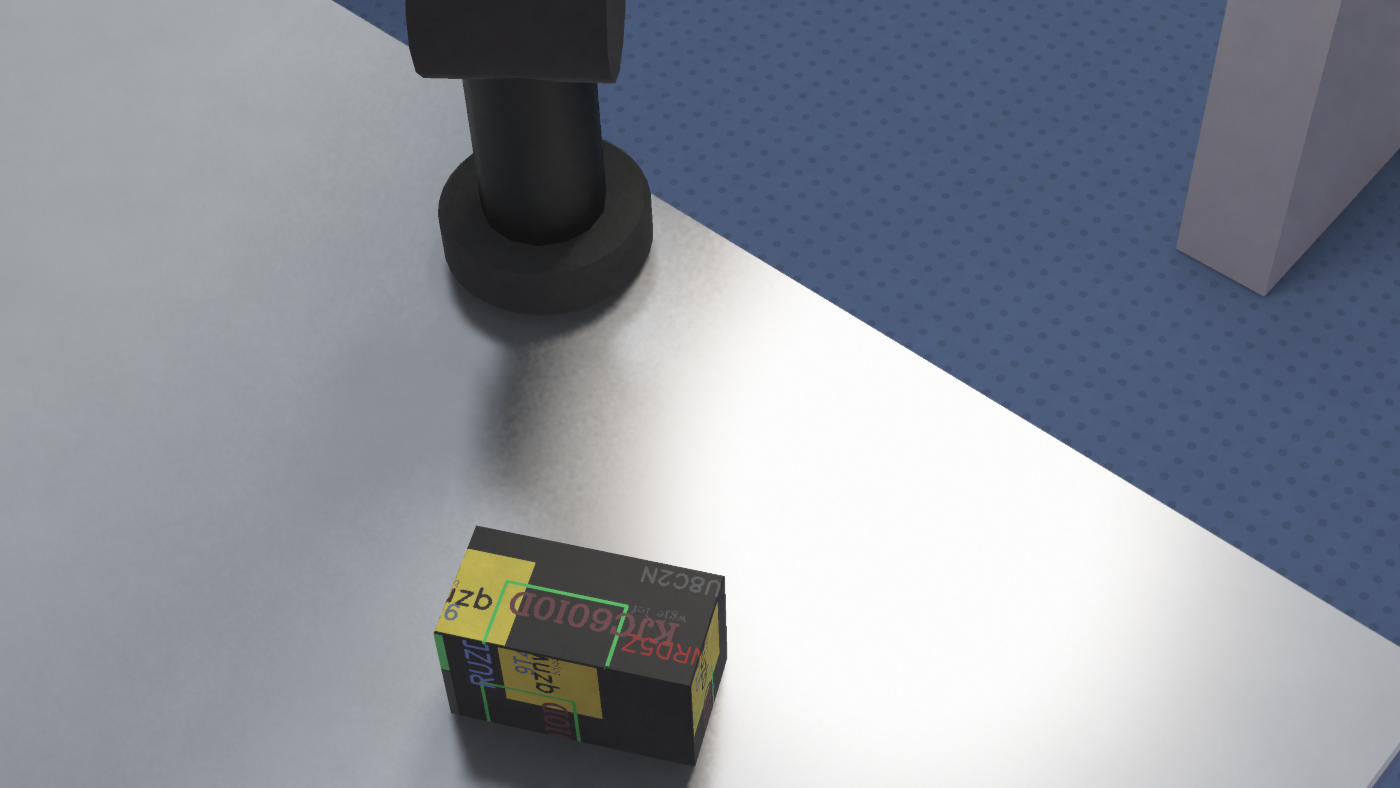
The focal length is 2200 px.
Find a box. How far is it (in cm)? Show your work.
Position in the image: (584, 644)
Endpoints: (442, 612), (722, 674)
Size in the image = √((722 − 442)² + (674 − 612)²) = 287 px
Real size ≈ 14.6 cm
Depth = focal length × real size ÷ size in the image = 2200 × 14.6 ÷ 287 = 111.9 cm
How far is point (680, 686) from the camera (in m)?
1.05
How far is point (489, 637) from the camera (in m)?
1.07
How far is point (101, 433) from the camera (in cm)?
125.8
